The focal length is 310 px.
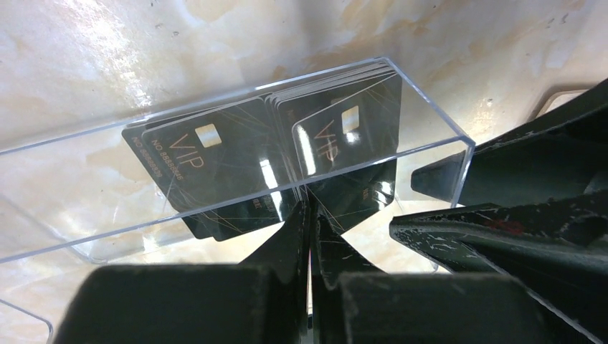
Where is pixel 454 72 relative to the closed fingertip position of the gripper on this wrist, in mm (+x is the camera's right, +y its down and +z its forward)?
(71, -68, 1)

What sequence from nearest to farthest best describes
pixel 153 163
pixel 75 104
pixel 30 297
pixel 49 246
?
pixel 75 104, pixel 153 163, pixel 49 246, pixel 30 297

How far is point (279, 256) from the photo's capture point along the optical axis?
8.4 centimetres

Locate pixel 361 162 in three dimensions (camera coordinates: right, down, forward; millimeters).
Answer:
(22, -4, 133)

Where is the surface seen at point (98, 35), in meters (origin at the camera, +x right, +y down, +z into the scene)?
(-0.075, -0.048, 0.109)

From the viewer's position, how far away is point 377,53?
0.136 meters

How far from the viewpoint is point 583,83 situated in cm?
17.3

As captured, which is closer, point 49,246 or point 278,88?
point 278,88

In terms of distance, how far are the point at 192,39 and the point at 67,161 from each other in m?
0.084

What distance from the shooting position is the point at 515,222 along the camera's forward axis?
0.293 ft

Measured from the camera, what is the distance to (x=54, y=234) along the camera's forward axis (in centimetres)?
17.0

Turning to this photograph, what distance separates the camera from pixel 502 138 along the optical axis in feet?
0.391

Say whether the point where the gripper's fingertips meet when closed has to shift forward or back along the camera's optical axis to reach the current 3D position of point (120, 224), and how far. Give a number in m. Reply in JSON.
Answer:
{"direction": "forward", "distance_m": 0.026}

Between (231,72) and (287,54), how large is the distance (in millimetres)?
24

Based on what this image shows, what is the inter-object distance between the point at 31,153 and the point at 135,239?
0.075 meters

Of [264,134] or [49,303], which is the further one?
[49,303]

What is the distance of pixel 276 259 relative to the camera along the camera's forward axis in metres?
0.082

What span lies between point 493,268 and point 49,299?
0.896ft

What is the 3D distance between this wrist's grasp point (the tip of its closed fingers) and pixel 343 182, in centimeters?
2.3

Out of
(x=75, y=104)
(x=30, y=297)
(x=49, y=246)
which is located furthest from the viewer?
(x=30, y=297)

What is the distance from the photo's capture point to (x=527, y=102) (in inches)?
6.88

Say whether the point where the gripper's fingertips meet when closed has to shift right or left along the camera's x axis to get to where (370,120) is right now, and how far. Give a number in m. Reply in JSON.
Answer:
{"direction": "right", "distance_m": 0.026}

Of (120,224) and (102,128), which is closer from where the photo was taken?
(102,128)

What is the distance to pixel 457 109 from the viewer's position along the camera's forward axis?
167 millimetres

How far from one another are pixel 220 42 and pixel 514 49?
13.7cm

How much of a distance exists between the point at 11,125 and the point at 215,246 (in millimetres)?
122

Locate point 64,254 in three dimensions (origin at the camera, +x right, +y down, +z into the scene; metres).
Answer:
(-0.146, 0.049, 0.183)
